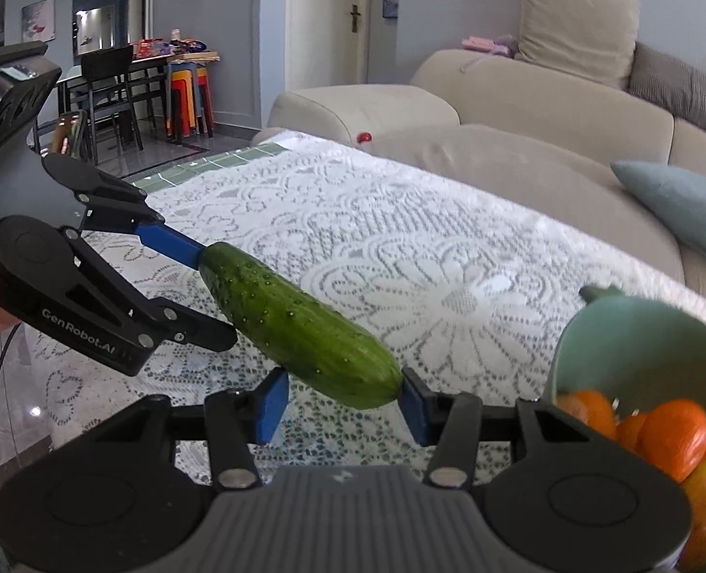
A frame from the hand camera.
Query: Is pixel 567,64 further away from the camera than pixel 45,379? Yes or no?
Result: Yes.
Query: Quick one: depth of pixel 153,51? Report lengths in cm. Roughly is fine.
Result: 235 centimeters.
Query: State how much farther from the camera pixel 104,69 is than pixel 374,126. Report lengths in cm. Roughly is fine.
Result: 92 centimeters.
